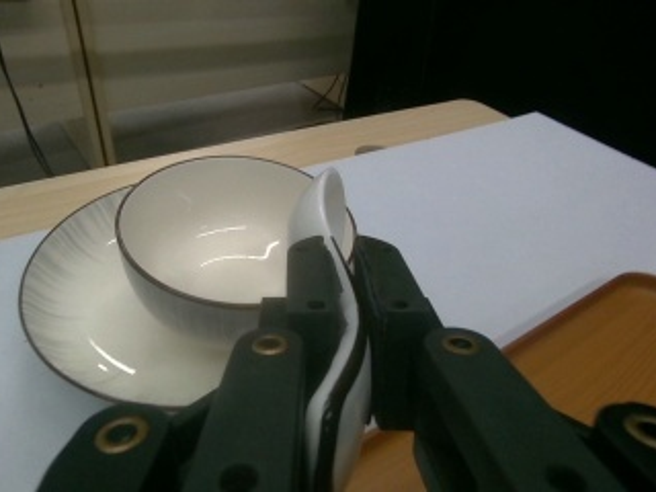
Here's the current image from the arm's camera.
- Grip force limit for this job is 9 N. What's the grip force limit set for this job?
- 9 N
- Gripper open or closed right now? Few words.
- Closed on an object
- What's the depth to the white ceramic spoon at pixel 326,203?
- 142 mm.
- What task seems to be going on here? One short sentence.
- The gripper seems to be moving a white spoon around a bowl and plate on a table.
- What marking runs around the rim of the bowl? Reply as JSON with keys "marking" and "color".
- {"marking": "thin line", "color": "dark brown"}
